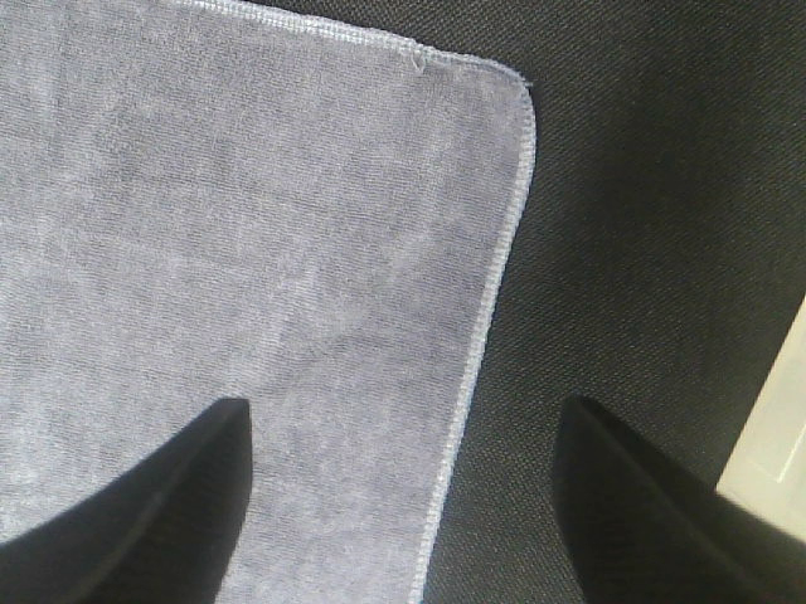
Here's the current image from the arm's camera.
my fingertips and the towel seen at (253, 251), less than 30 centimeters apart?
yes
